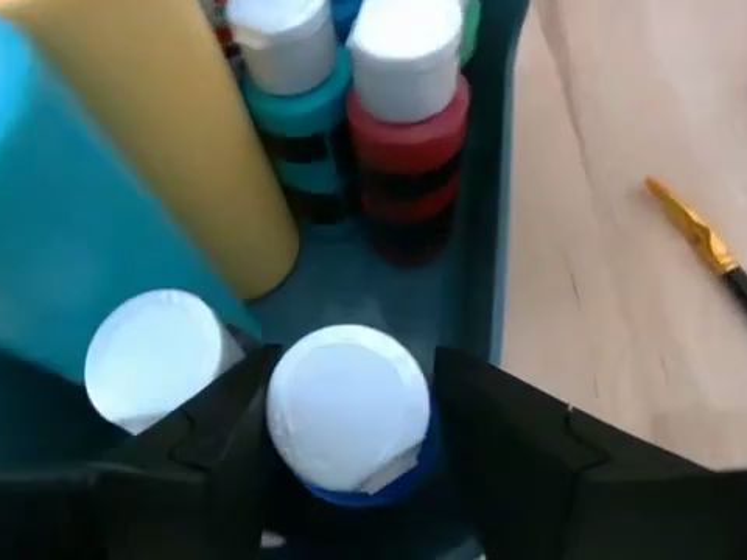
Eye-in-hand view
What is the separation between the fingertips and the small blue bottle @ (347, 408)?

29 mm

